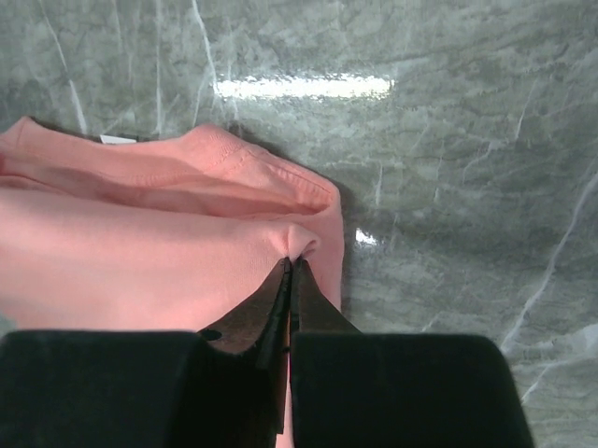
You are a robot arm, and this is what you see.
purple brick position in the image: no purple brick in this image
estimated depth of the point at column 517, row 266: 0.15 meters
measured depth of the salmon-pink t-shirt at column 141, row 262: 0.19 meters
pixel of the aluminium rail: no aluminium rail in view
